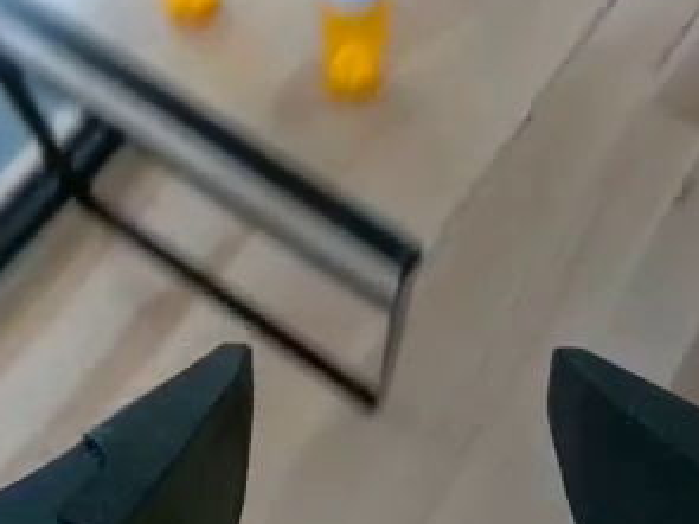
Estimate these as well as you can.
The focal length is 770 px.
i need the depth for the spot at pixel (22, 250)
417 mm
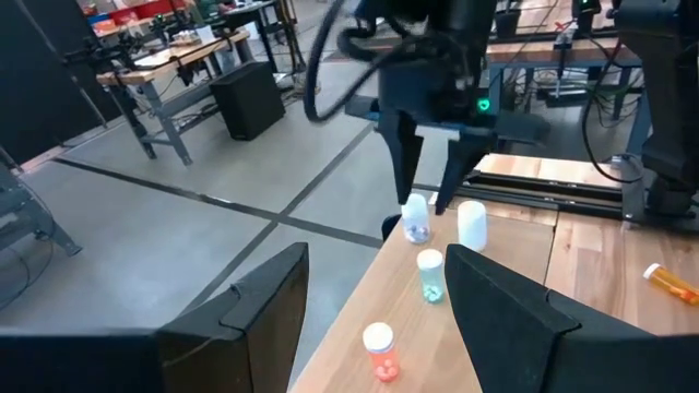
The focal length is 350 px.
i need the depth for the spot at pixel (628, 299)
505 mm
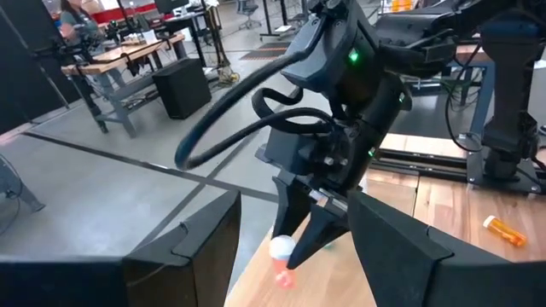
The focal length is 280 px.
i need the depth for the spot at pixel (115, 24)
3320 mm
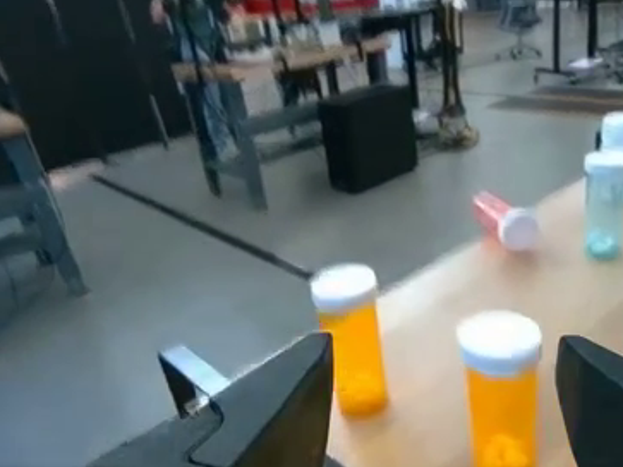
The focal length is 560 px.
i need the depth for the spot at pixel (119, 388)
2031 mm
